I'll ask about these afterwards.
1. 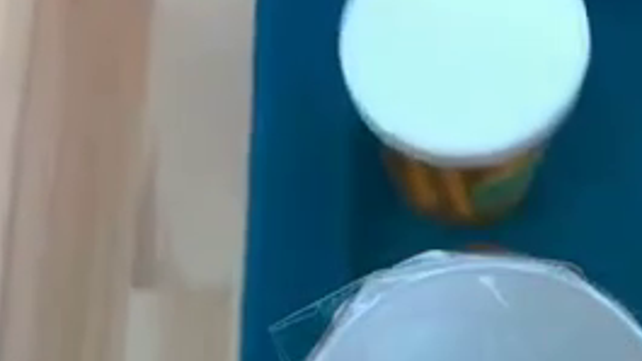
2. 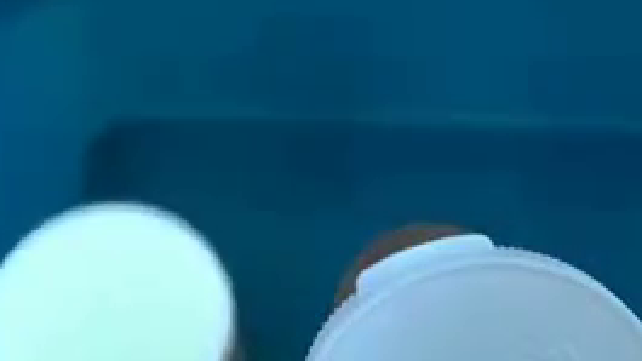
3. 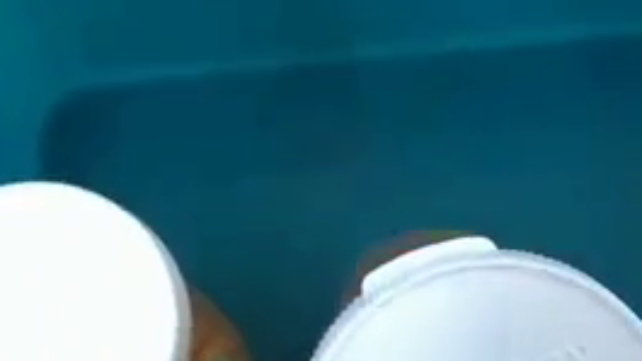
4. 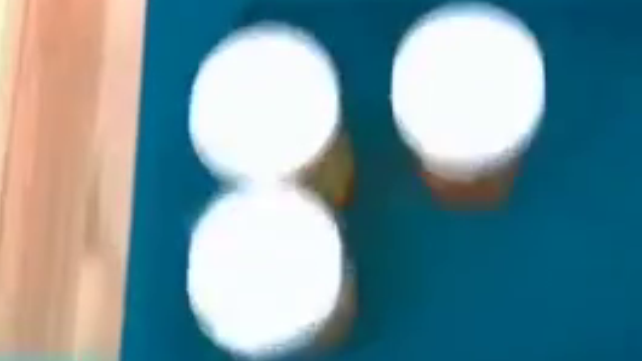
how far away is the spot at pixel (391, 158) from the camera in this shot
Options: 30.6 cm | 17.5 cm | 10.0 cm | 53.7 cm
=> 30.6 cm
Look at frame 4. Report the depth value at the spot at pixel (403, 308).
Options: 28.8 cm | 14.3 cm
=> 28.8 cm
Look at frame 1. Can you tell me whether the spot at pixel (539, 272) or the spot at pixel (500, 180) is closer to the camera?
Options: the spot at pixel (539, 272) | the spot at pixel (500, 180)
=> the spot at pixel (539, 272)
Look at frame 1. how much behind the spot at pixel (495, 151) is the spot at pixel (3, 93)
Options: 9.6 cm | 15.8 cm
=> 9.6 cm
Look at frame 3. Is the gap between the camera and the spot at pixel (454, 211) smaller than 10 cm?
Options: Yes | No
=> No
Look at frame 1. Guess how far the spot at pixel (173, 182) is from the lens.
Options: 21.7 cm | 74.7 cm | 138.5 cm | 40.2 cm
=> 21.7 cm
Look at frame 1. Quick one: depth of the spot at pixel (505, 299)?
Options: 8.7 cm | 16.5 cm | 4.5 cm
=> 8.7 cm
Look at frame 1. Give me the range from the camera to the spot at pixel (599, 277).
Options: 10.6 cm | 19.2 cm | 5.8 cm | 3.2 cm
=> 19.2 cm
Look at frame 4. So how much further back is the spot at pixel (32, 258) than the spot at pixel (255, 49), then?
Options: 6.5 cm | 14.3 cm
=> 6.5 cm
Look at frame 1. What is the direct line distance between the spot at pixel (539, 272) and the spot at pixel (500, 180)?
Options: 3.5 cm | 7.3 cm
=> 7.3 cm
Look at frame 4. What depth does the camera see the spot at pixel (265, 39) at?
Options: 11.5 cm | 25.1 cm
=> 25.1 cm
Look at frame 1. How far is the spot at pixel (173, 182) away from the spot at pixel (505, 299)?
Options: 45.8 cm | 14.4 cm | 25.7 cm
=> 14.4 cm
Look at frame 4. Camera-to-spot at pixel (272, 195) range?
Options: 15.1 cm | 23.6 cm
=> 23.6 cm
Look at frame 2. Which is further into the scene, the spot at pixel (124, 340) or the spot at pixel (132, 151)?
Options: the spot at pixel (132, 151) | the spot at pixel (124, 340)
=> the spot at pixel (132, 151)
